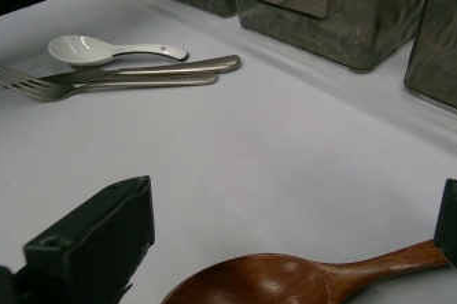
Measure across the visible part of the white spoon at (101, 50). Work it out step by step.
True size ≈ 12.8 cm
Edges: (48, 50), (183, 50)
Size in the image = 183 − 48 = 135 px
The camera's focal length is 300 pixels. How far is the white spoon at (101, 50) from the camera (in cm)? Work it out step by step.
Distance = focal length × true size ÷ size in the image = 300 × 12.8 ÷ 135 = 28.4 cm
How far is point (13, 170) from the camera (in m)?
0.203
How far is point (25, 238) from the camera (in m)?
0.163
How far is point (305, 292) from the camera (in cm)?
11.2
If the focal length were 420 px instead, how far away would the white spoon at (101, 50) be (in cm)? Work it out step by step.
Distance = focal length × true size ÷ size in the image = 420 × 12.8 ÷ 135 = 39.8 cm
